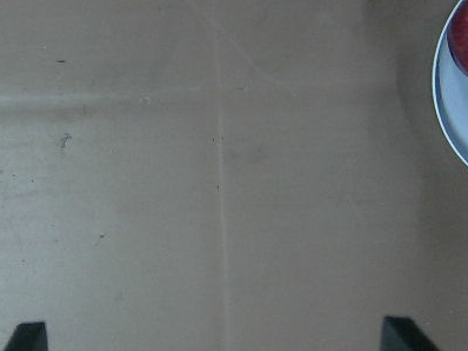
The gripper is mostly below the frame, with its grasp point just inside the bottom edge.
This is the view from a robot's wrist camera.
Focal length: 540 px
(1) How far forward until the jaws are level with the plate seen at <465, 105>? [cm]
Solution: 25.1 centimetres.
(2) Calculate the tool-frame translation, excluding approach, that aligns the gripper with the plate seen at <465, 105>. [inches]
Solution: 8.1 inches to the right; 2.3 inches up.
